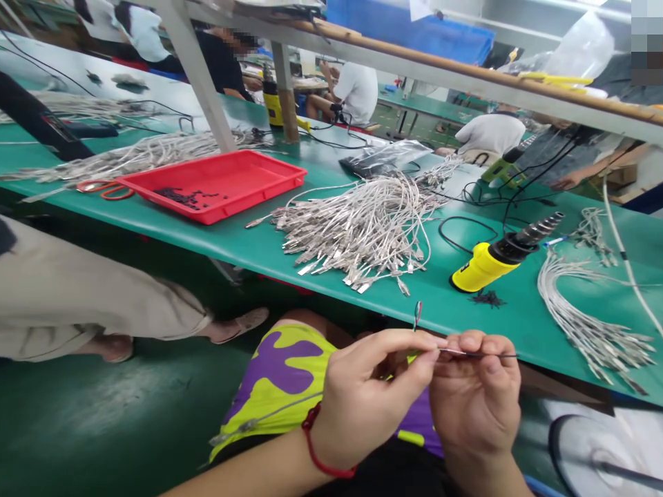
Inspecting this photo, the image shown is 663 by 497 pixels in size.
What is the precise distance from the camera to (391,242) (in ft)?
1.73

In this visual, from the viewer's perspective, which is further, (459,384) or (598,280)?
(598,280)

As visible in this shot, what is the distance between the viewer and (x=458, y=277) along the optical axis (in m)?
0.44

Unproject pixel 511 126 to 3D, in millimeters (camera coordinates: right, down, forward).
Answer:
(1250, -1148, 1269)

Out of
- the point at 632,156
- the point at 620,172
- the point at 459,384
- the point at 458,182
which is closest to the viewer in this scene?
the point at 459,384

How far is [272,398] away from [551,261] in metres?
0.84

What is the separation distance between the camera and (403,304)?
444 millimetres

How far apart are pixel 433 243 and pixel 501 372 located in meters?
0.49

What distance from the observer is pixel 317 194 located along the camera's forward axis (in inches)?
29.49

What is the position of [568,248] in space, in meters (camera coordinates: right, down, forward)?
(0.836, 0.000, 0.594)

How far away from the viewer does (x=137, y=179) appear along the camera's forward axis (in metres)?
0.63

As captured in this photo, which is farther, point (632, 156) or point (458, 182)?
point (632, 156)

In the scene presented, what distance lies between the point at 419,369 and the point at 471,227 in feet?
2.31

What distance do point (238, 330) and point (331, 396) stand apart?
104.8 cm

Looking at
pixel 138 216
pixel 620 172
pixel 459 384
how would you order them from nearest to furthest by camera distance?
pixel 459 384
pixel 138 216
pixel 620 172

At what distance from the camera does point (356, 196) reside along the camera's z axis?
22.50 inches

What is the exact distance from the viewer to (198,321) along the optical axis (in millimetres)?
894

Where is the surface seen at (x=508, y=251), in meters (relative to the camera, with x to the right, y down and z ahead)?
(0.322, 0.006, 0.332)

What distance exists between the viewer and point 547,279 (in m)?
0.49

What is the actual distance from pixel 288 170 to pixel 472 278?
0.68m

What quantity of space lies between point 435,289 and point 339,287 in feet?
0.75

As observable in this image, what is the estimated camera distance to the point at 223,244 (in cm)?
57.1
